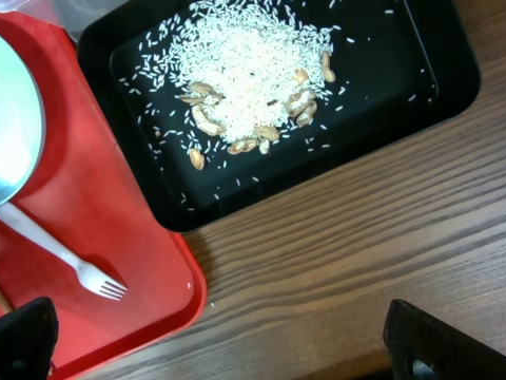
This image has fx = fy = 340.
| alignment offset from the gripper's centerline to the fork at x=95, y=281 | 5.0 inches to the left / 6.2 inches down |
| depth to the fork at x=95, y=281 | 13.7 inches |
